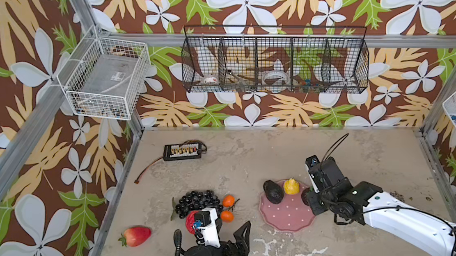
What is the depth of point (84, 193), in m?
0.901
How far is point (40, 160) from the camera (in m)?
0.720
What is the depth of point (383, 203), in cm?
57.8
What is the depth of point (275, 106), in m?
1.180
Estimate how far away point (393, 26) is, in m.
0.926
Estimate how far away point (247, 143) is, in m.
1.184
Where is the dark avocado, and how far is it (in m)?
(275, 193), 0.964 m
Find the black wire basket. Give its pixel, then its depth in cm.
(232, 59), 98.7 cm
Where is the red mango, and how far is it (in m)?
(134, 236), 0.887 m
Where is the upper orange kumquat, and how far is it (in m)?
(228, 201), 0.977 m
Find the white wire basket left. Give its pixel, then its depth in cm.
(104, 77), 86.3 cm
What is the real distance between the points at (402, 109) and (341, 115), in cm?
24.0
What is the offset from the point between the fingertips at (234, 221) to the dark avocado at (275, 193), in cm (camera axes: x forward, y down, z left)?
16.3, -5.4, -11.2
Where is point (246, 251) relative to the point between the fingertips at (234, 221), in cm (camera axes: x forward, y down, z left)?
-7.8, 5.6, -3.6
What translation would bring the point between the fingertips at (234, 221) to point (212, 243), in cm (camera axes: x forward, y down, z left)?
-9.9, 3.0, 4.2
